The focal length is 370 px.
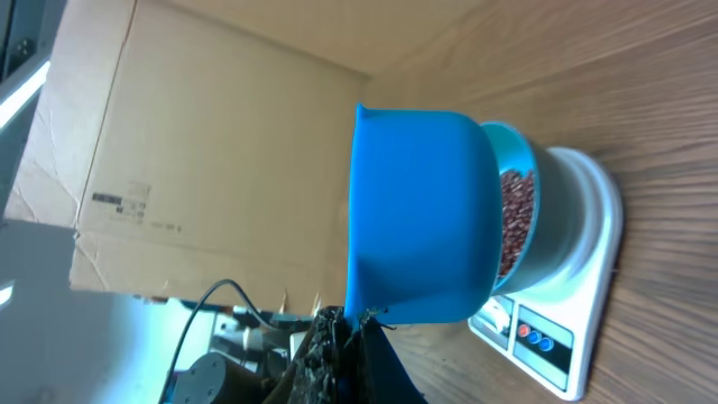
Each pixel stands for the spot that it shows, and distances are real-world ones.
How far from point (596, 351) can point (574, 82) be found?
0.270 metres

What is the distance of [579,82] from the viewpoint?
38.2 cm

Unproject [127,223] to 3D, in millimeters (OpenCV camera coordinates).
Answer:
(-669, 70, 1058)

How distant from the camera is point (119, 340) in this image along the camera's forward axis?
136.45 inches

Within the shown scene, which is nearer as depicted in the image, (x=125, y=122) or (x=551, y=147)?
(x=551, y=147)

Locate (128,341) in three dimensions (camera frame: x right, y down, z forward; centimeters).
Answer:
(-219.6, 136.9, 348.2)

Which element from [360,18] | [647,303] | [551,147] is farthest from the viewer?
[360,18]

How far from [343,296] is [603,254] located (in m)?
0.702

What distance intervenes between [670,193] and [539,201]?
0.365ft

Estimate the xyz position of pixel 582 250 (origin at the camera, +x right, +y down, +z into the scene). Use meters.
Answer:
(0.188, 0.042, 0.300)

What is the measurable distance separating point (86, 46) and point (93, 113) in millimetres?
179

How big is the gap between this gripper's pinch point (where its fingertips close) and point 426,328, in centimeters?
49.5

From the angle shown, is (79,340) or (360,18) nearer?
(360,18)

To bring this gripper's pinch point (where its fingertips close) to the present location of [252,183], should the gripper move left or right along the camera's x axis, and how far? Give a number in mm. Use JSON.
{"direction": "left", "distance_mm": 314}

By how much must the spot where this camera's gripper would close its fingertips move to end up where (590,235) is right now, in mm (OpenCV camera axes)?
(194, -6, 204)

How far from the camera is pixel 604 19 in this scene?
0.371 meters

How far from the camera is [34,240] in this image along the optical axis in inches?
127.65

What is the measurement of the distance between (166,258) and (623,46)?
1.162 m

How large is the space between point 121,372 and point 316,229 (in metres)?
3.540

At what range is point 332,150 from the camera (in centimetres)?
115.4

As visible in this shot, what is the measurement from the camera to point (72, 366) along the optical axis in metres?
3.408

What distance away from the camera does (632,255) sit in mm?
297

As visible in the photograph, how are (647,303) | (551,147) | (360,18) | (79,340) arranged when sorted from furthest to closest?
(79,340)
(360,18)
(551,147)
(647,303)

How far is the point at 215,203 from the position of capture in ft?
3.603

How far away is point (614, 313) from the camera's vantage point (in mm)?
300

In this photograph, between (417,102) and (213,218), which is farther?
(213,218)

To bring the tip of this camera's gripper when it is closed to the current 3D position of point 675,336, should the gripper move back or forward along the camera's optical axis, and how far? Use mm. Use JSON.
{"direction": "forward", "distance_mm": 164}
